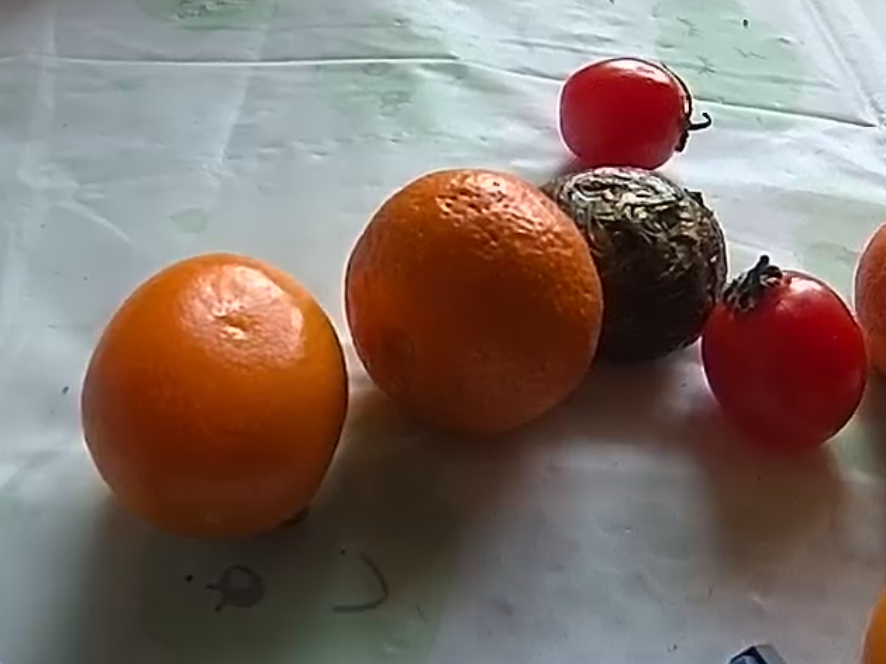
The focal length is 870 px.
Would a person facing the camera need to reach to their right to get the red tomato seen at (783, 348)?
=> No
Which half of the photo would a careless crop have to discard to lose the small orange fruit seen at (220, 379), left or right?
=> Left
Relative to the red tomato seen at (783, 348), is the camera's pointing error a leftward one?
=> Yes
